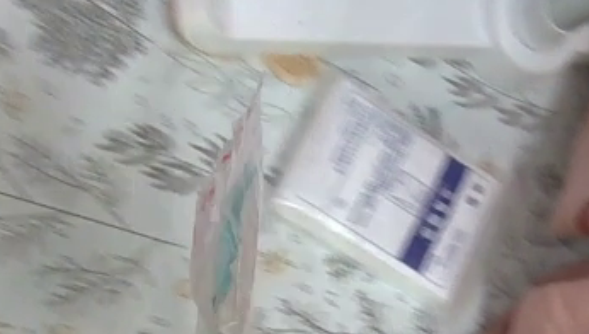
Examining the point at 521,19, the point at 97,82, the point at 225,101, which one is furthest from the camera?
the point at 521,19

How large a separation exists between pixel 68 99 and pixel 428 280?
0.179 metres

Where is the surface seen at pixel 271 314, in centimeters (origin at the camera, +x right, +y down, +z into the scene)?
(-1.1, 6.7, 33.1)

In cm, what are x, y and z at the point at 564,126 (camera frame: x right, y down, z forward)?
(14.6, -2.0, 42.1)

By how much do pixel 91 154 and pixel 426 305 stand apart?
17.7 centimetres

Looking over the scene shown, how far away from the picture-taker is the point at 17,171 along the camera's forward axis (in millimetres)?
302

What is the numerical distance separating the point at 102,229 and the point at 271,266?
0.078 meters

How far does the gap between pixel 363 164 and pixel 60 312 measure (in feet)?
0.487

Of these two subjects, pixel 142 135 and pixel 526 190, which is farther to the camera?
pixel 526 190

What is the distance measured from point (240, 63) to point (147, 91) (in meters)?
0.048

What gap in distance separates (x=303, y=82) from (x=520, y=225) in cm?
13.8

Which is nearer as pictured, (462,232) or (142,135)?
(142,135)

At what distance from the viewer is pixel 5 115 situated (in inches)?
12.00

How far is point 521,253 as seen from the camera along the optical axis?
0.392m

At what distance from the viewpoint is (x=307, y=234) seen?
1.139ft

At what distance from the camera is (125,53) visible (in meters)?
0.332

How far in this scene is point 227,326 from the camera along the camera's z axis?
0.142 meters

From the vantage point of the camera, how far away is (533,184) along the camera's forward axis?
0.405m

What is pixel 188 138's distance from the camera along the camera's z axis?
33.4 cm

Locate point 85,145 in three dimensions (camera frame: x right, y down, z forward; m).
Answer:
(-0.090, -0.009, 0.315)

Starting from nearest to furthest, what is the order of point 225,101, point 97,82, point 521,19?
point 97,82 < point 225,101 < point 521,19

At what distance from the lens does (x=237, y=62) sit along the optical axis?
352 mm

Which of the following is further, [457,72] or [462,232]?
[457,72]
